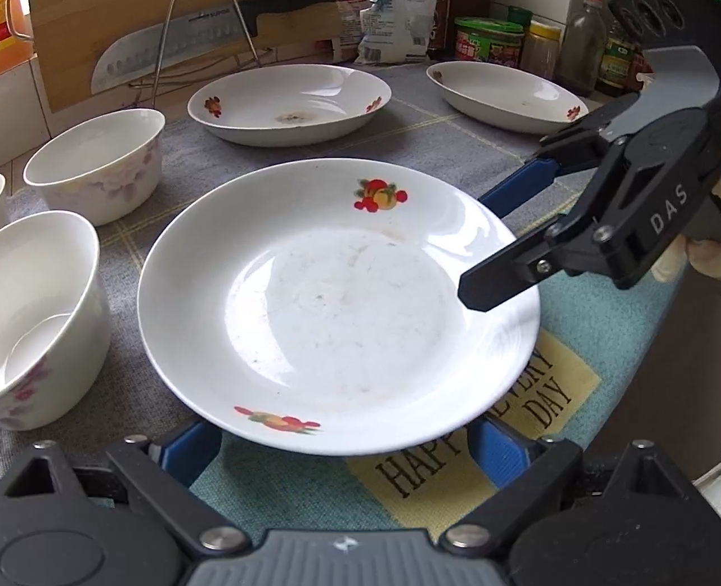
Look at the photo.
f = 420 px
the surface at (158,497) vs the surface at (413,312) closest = the surface at (158,497)
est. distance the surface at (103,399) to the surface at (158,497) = 0.12 m
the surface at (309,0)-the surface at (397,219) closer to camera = the surface at (397,219)
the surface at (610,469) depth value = 0.08 m
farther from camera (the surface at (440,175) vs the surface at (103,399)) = the surface at (440,175)
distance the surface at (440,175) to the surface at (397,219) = 0.08 m
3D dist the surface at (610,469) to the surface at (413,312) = 0.13 m
